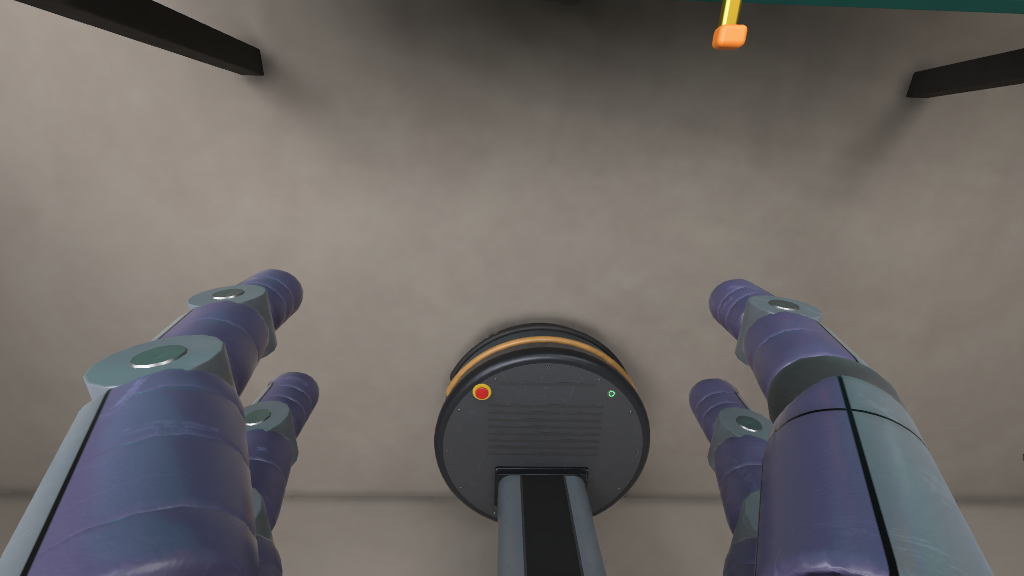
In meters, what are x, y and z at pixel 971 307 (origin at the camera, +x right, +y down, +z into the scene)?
(1.455, 0.062, 1.182)

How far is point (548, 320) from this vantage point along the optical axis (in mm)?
1173

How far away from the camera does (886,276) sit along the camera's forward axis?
1144mm

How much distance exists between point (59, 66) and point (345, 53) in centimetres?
71.3

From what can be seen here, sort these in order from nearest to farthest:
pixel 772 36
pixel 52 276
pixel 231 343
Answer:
pixel 231 343, pixel 772 36, pixel 52 276

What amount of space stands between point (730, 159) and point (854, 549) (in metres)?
1.199

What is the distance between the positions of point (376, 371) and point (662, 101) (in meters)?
1.158

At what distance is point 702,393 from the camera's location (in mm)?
152

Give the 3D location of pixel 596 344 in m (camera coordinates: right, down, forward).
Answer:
(0.246, 0.165, 1.089)

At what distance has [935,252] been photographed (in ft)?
3.681

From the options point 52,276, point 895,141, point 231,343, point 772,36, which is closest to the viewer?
point 231,343

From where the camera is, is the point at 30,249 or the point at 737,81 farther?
the point at 30,249

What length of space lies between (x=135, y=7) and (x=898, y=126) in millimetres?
1707

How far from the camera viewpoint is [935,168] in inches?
41.08

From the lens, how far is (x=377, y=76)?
949 millimetres

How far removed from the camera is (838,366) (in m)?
0.079

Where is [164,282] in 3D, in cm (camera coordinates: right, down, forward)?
(-103.6, -1.6, 111.3)

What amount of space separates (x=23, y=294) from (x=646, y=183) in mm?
1867

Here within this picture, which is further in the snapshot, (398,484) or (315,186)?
(398,484)

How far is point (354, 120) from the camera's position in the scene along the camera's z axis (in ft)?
3.217

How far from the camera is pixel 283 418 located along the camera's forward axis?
12.6 centimetres

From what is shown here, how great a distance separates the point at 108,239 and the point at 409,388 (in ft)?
3.144
